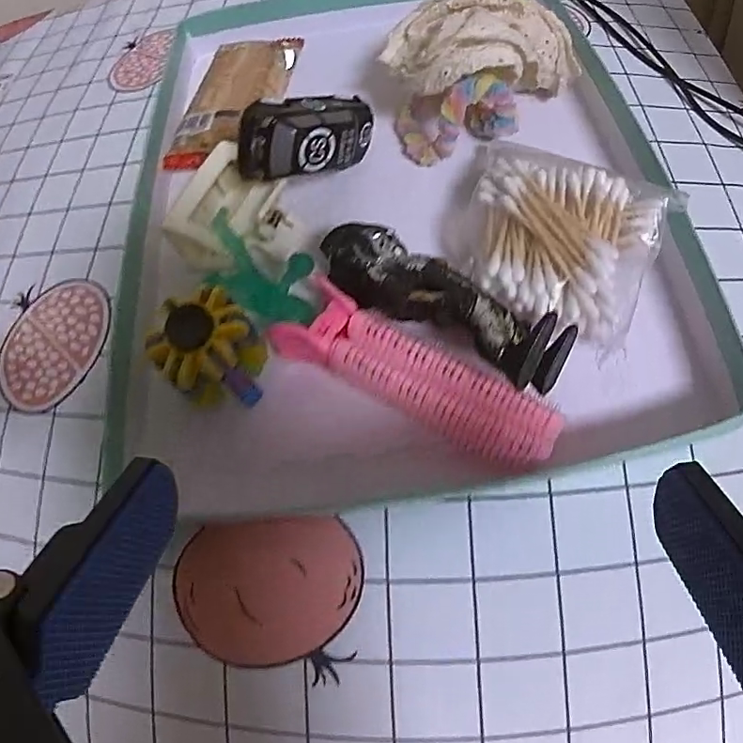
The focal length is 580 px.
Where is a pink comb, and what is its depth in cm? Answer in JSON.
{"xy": [459, 401], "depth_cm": 18.8}
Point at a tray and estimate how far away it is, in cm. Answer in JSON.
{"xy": [318, 443], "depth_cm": 20.6}
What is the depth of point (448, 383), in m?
0.19
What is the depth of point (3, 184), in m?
0.29
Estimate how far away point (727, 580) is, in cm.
7.3
